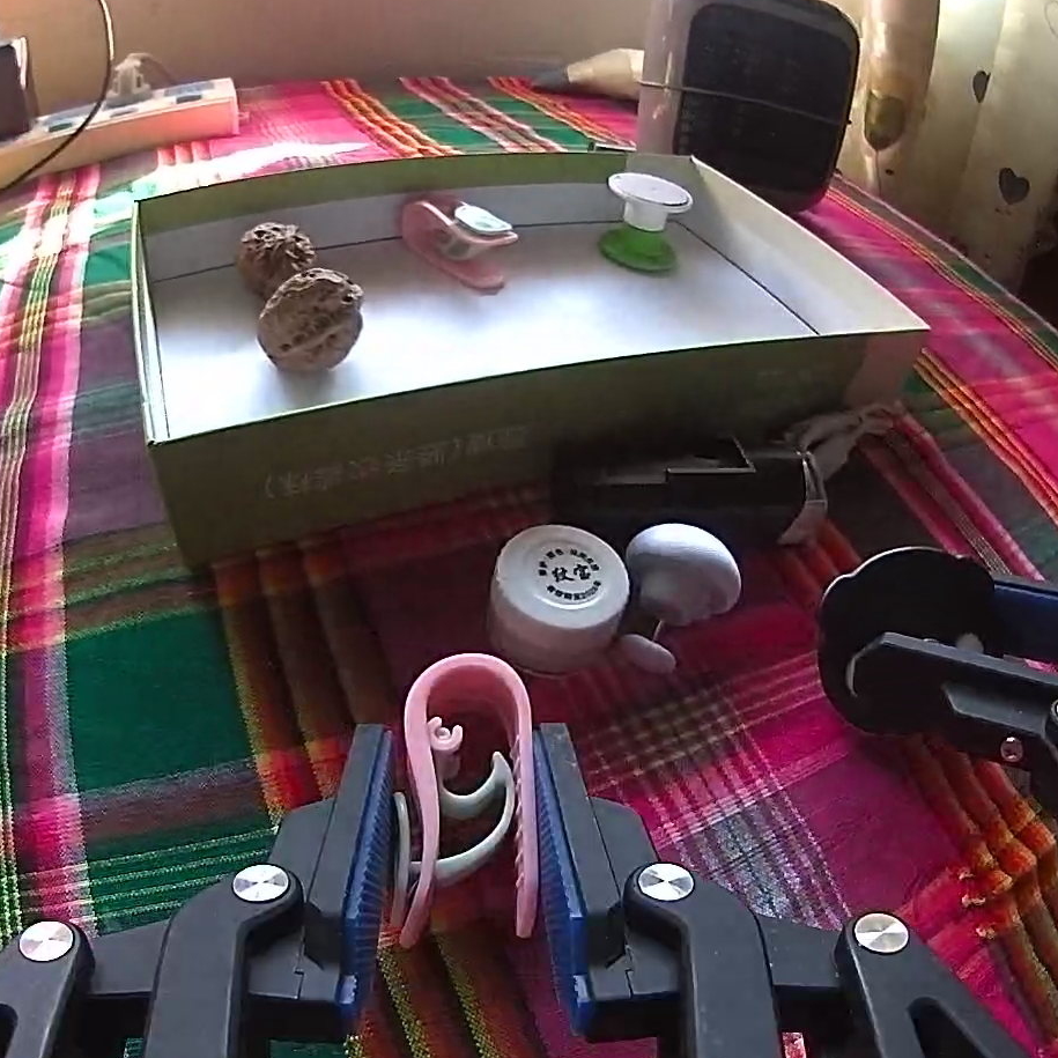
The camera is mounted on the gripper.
Where, left or right, would the green box at column 762, row 350 be in a top-bottom flipped copy of the picture?
right
One statement says the green box at column 762, row 350 is right of the image centre; another says it is left. Which should be rejected, the first or the second?
the second
